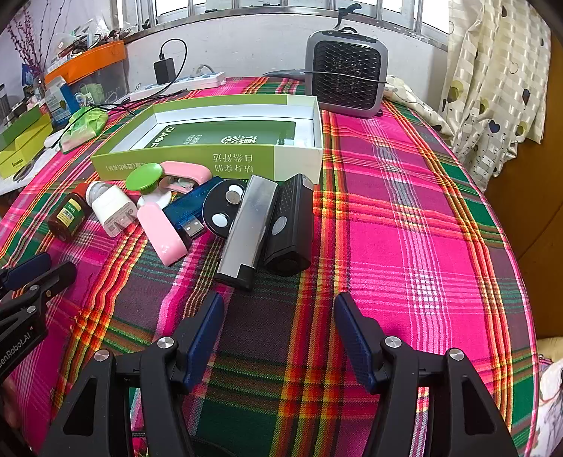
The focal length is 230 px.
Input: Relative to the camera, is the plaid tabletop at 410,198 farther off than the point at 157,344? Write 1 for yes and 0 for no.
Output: 1
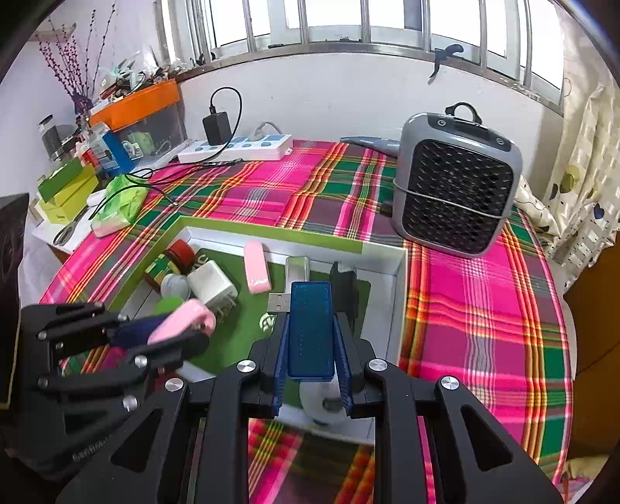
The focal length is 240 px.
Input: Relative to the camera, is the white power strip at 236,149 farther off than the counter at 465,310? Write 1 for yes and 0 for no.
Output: 1
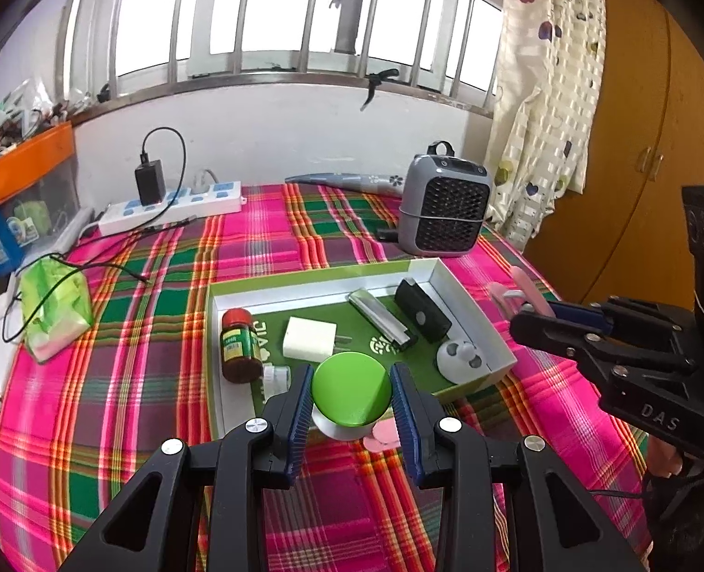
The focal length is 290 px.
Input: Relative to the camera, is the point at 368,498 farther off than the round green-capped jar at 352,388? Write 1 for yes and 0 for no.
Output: 1
